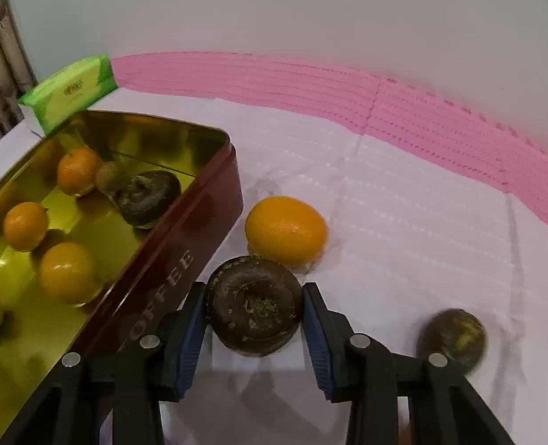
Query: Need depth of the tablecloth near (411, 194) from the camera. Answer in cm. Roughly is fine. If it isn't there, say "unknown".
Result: 18 cm
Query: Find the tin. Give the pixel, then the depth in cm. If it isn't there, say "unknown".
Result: (177, 239), 12 cm
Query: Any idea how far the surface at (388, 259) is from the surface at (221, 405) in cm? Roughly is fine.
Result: 12 cm
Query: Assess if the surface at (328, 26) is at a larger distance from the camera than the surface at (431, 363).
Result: yes
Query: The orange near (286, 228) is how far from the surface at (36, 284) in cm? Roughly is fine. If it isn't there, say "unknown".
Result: 18 cm
